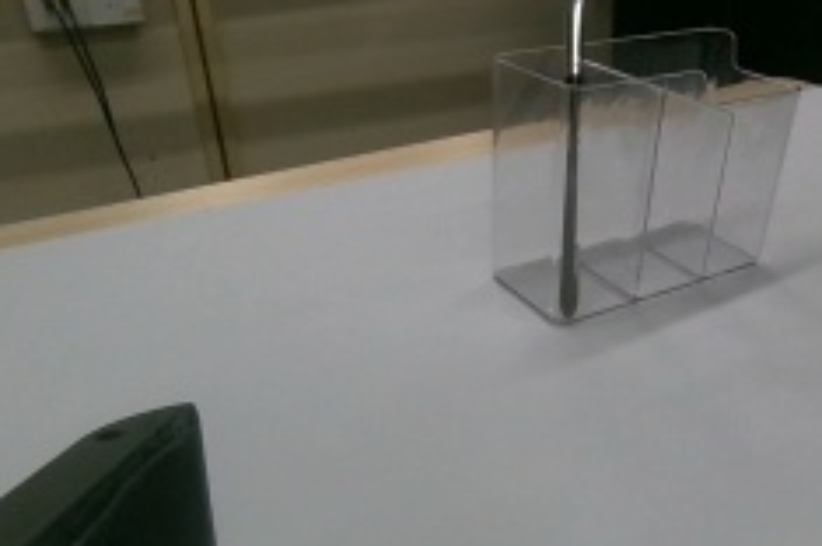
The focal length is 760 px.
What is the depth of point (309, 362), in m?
0.307
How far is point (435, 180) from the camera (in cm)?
46.6
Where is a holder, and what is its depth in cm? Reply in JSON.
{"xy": [641, 148], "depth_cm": 29.8}
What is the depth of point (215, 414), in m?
0.279
